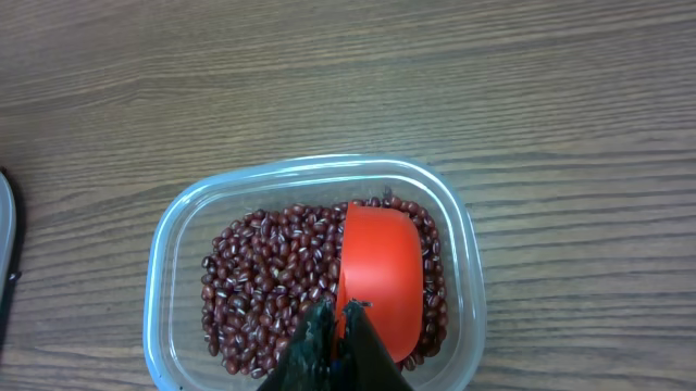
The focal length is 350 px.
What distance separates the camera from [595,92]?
23.2cm

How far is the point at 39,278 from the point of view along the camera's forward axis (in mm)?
277

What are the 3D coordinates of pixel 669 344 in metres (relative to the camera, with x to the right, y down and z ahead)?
(0.173, 0.081, 0.188)

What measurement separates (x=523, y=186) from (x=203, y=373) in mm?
213

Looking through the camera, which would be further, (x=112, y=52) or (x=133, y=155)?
(x=112, y=52)

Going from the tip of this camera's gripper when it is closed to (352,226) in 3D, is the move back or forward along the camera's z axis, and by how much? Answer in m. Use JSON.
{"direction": "forward", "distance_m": 0.022}

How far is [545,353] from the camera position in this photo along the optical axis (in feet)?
0.648

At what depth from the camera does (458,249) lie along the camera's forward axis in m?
0.156

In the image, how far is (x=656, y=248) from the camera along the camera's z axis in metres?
0.201

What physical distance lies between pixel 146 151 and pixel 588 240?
32.6 cm

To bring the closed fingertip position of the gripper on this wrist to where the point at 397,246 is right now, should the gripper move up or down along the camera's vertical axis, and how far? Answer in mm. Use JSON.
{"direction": "up", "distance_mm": 18}

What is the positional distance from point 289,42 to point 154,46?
5.19 inches

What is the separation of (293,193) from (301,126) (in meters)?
0.091

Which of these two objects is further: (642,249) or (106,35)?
(106,35)

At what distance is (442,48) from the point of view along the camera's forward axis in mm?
263

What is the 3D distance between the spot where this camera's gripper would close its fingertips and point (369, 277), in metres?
0.017

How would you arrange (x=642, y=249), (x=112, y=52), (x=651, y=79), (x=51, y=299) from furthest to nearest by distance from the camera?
(x=112, y=52) > (x=51, y=299) > (x=651, y=79) > (x=642, y=249)

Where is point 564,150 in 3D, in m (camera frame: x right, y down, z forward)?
(0.141, -0.028, 0.225)

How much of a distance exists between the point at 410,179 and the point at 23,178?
0.344 m

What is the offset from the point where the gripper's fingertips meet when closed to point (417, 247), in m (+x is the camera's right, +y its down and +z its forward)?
(0.025, -0.017, 0.025)

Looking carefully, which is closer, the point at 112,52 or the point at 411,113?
the point at 411,113

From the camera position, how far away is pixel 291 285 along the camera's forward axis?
0.188 meters

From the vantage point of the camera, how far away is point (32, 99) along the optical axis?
33.3 cm

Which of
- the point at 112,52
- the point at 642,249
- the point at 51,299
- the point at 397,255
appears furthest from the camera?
the point at 112,52

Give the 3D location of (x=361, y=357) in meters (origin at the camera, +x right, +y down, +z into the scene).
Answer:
(0.003, 0.030, 0.064)

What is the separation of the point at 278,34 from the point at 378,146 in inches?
5.36

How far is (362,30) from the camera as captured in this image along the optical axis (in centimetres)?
28.1
